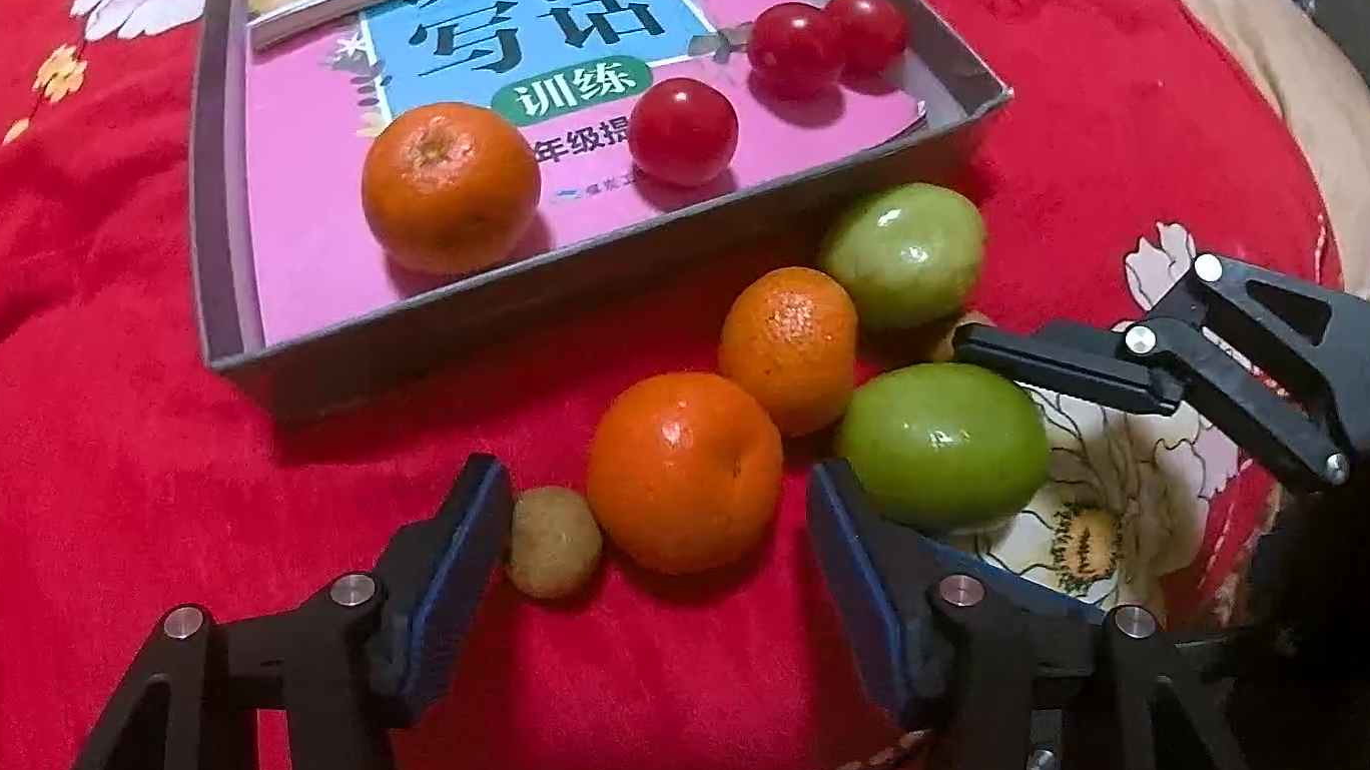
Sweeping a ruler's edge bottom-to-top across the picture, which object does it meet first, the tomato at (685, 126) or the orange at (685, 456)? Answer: the orange
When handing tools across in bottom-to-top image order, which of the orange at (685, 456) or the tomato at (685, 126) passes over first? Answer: the orange
